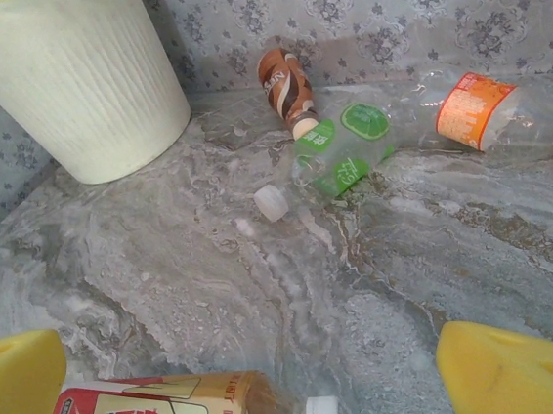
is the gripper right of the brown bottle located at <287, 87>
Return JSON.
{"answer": false}

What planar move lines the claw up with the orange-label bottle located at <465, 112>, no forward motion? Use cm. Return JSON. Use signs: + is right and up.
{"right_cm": 18.5, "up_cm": 0.3}

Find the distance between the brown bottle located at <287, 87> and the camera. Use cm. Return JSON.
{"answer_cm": 45.4}

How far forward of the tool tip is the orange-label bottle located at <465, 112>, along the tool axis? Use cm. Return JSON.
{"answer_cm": 25.2}

